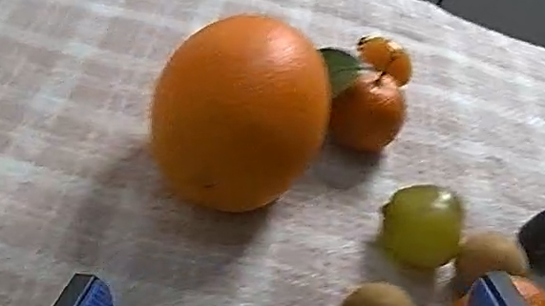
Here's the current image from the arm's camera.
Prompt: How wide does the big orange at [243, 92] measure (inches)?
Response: 2.5 inches

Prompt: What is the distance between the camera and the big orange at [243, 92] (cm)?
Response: 19.1 centimetres

